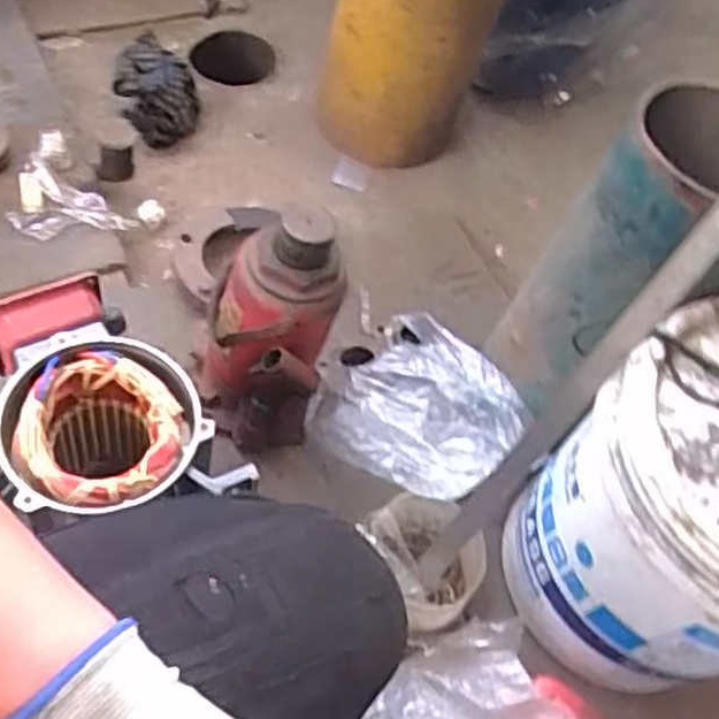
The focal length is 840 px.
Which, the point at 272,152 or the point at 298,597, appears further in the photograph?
the point at 272,152

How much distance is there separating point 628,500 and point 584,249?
0.249 metres

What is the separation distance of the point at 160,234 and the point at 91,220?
0.091m

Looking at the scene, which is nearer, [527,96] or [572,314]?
[572,314]

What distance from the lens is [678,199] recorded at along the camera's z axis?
0.699 meters

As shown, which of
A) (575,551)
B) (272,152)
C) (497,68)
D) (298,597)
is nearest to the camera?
(298,597)

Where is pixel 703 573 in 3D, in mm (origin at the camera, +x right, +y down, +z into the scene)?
(247, 154, 642)

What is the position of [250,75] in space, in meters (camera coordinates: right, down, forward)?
(-0.183, -0.474, 1.372)

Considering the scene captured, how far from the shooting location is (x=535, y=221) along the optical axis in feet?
4.101

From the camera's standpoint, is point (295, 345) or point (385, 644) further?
point (295, 345)

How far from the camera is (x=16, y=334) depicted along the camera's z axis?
2.291 feet

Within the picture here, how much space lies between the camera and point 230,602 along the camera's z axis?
44.6cm

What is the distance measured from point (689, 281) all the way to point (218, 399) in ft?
1.624

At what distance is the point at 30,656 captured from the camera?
0.282m

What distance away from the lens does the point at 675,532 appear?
635 mm

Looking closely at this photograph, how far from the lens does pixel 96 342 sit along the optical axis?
720mm

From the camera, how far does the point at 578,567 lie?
2.556 ft

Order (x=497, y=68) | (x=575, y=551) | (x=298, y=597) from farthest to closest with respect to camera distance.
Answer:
(x=497, y=68) > (x=575, y=551) > (x=298, y=597)

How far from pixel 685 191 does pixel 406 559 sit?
403mm

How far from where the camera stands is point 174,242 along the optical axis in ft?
3.538

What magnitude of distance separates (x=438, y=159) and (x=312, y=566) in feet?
3.100

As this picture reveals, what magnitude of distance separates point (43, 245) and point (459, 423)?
54.8cm

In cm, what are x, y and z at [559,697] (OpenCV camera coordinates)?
(18.4, 31.5, 81.5)
